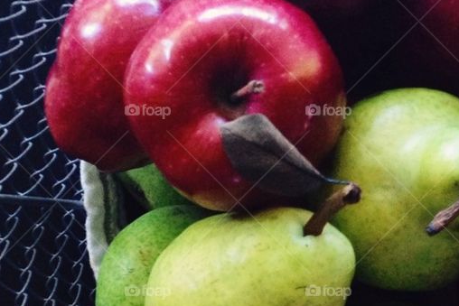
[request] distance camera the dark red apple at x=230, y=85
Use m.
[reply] 0.488 meters, roughly.
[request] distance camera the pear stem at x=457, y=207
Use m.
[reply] 0.459 meters, roughly.
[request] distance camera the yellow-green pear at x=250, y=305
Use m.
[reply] 0.477 meters, roughly.
